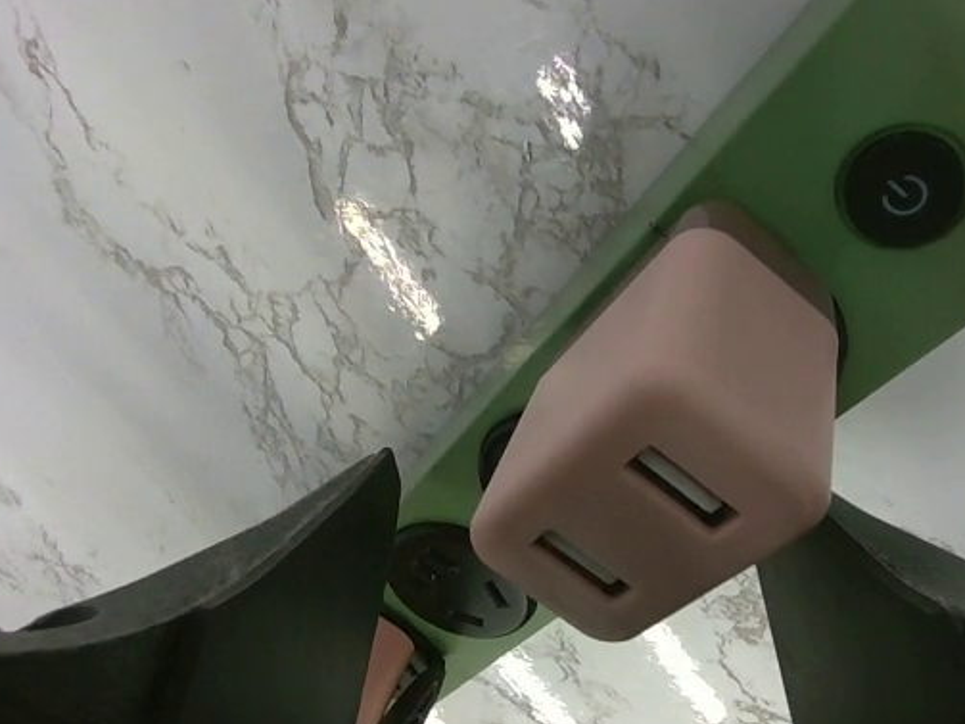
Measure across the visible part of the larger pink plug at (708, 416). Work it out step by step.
True size ≈ 5.5 cm
Endpoints: (546, 605), (821, 285)
Apparent size = √((821 - 546)² + (605 - 285)²) = 422 px
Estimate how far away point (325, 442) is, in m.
0.207
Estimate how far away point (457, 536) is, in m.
0.160
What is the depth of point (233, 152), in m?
0.165
